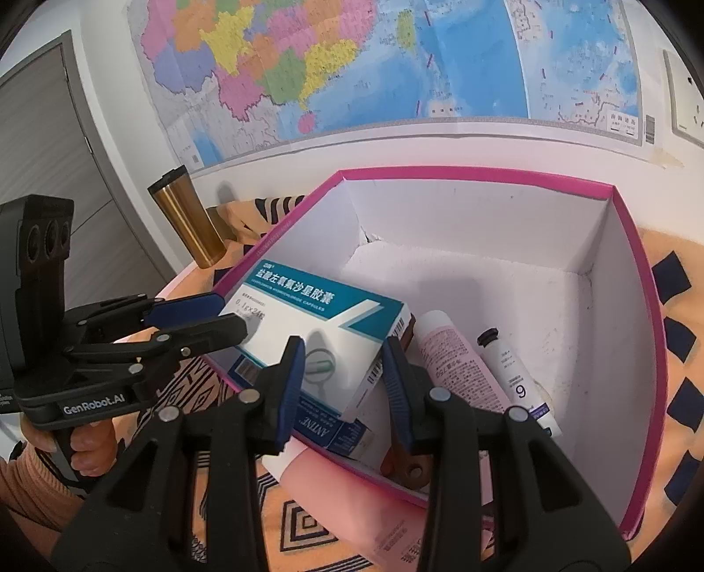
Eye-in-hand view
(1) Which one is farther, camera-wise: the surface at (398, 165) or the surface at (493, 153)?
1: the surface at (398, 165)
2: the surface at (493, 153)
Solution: 1: the surface at (398, 165)
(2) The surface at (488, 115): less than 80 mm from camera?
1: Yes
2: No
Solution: 2: No
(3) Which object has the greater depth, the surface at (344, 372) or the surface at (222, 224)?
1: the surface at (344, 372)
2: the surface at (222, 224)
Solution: 2: the surface at (222, 224)
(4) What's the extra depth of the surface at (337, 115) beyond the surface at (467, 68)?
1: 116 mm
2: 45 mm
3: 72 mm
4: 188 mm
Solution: 1: 116 mm
